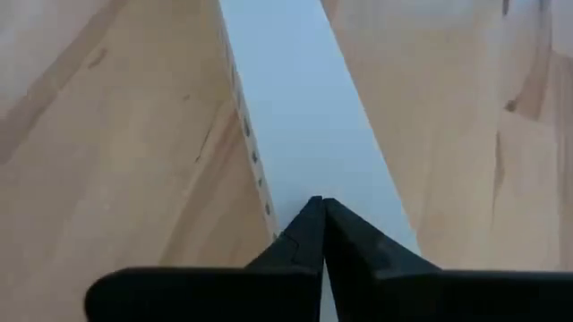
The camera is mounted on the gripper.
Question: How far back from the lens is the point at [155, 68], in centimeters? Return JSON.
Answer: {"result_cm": 16.2}

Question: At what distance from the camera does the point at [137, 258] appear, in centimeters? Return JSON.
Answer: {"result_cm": 13.5}

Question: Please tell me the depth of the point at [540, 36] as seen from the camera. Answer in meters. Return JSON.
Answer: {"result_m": 0.209}

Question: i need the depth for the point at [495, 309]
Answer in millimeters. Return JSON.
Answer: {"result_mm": 35}

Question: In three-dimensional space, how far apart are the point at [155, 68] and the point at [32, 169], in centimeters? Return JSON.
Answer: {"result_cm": 7.8}

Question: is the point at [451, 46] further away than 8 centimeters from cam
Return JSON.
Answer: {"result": true}

